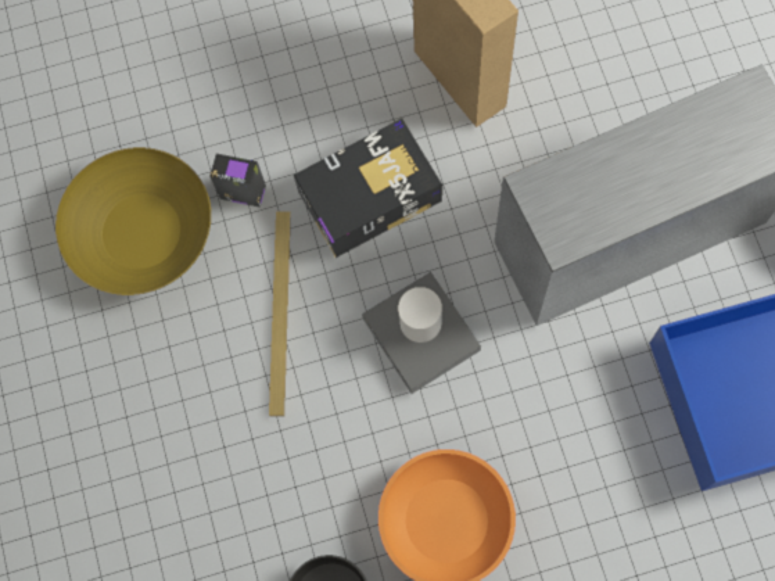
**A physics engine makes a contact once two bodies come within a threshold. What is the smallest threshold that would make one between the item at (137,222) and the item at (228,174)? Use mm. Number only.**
6

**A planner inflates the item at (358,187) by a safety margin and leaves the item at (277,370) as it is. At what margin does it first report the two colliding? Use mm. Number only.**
13

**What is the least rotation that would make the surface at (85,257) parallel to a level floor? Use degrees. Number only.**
40

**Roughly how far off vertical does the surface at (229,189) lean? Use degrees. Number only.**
0

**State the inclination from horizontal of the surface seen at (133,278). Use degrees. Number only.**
35

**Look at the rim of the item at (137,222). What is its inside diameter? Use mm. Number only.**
114

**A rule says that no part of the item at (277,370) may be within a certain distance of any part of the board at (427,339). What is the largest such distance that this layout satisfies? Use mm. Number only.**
56

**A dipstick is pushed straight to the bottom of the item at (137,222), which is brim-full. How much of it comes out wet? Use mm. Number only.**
27

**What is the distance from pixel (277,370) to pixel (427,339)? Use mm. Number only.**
113

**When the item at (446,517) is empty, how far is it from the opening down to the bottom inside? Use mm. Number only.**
19

